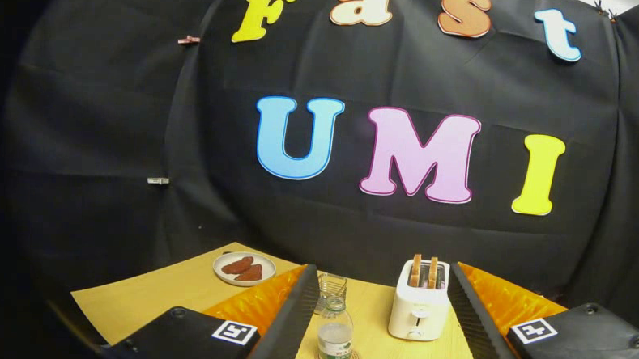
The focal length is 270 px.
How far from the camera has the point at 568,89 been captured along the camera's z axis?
1.728ft

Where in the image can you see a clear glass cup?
(331, 288)

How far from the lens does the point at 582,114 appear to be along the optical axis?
0.52 m

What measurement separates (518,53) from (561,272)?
907mm

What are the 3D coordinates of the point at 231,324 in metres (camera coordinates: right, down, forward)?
(-0.036, 0.059, 0.079)

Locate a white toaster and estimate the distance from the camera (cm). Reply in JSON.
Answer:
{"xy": [420, 312], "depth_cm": 42.0}

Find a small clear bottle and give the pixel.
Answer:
[335, 332]

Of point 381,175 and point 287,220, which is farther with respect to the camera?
point 287,220

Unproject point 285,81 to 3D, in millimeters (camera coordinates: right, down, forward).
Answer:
(-138, -395, 890)

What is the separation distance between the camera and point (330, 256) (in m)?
0.88

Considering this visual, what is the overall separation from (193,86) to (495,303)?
130.3 cm

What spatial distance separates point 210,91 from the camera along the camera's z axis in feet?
3.39

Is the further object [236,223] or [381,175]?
[236,223]

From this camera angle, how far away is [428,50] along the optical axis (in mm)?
701

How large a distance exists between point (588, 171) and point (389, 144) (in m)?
0.69

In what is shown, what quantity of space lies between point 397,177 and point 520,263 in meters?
0.54

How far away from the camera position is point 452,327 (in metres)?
0.48

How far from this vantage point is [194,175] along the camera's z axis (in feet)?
3.59

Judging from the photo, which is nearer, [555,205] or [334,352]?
[334,352]

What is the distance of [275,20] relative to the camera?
0.91 m

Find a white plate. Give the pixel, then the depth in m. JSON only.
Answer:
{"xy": [244, 268], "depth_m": 0.791}
